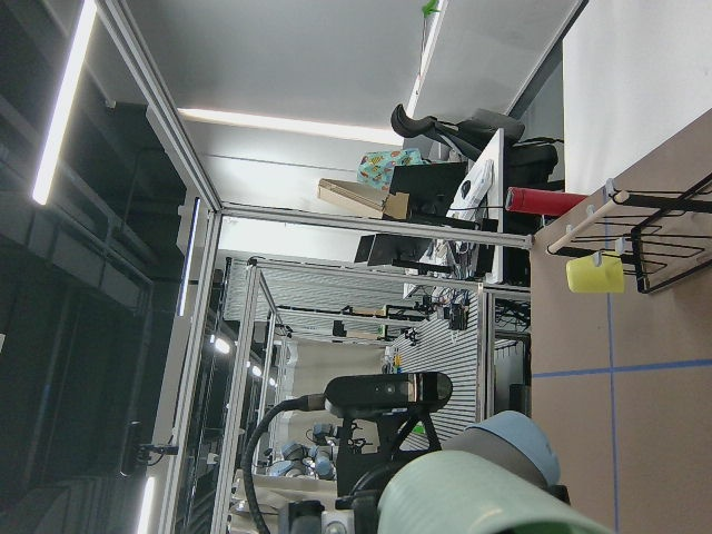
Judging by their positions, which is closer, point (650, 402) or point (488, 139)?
point (650, 402)

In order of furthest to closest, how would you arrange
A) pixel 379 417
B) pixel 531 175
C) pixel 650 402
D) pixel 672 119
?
pixel 531 175, pixel 672 119, pixel 650 402, pixel 379 417

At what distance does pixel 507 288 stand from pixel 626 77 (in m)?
1.01

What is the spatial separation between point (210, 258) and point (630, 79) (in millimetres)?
1175

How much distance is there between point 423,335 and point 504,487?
288.7 cm

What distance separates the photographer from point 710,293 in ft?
2.59

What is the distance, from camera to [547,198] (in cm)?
135.8

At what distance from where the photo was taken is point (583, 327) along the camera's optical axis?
1.16 meters

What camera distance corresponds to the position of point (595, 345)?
110.5cm

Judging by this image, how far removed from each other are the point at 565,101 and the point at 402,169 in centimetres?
77.4

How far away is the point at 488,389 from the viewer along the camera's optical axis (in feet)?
6.49

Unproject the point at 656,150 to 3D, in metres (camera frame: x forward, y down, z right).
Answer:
(0.958, -0.214, 0.562)

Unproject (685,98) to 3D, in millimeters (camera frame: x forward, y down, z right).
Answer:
(1039, -339, 670)

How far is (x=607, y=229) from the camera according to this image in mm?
1099

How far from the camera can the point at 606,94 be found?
1.35 m

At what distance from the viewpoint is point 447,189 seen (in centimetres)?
234.6

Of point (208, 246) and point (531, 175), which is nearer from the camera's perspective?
point (208, 246)

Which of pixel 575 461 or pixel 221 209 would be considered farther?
pixel 221 209

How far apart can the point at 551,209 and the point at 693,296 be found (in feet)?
1.89

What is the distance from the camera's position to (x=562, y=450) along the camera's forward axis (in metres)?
1.21

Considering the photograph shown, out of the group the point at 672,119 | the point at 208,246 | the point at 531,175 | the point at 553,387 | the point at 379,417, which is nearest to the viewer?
the point at 379,417

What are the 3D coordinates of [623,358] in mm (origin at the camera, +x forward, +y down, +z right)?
(999, 183, 521)

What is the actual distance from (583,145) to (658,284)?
670mm
